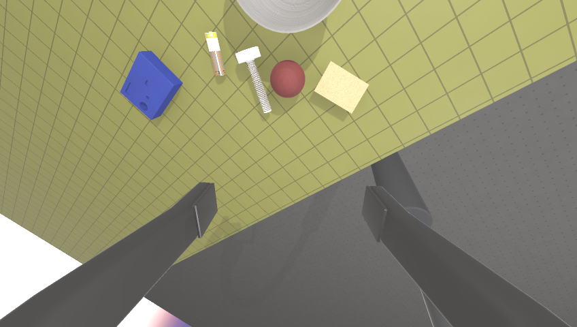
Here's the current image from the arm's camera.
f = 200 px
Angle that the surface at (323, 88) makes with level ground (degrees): 26
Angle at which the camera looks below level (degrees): 56
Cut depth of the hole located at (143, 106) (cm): 1.2
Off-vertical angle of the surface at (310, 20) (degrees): 25
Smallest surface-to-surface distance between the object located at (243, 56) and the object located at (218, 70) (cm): 3.5
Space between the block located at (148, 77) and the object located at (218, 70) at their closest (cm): 8.2
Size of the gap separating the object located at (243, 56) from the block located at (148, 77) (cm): 13.9
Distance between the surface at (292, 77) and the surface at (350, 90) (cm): 10.3
